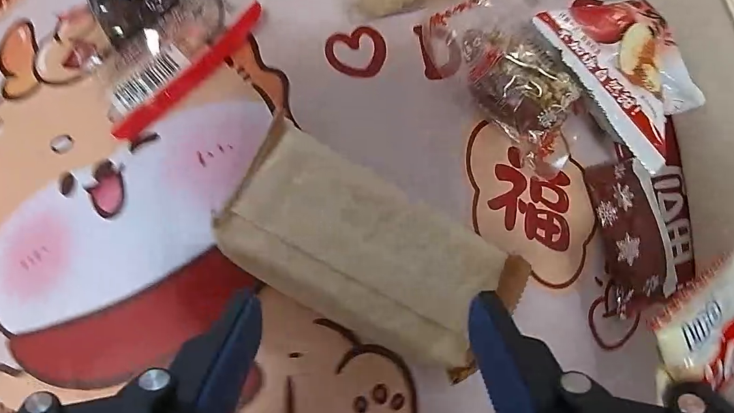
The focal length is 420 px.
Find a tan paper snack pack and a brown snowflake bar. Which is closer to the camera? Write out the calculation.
Tan paper snack pack: at (356, 250), depth: about 15.3 cm
Brown snowflake bar: at (628, 236), depth: about 18.5 cm
Compare the depths: 15.3 < 18.5
Answer: tan paper snack pack
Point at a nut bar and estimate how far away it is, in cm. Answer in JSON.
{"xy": [518, 80], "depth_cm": 17.4}
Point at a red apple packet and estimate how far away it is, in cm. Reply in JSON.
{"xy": [621, 66], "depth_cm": 16.9}
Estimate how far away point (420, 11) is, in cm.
20.2
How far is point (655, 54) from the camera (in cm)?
16.3
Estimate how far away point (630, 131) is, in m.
0.168
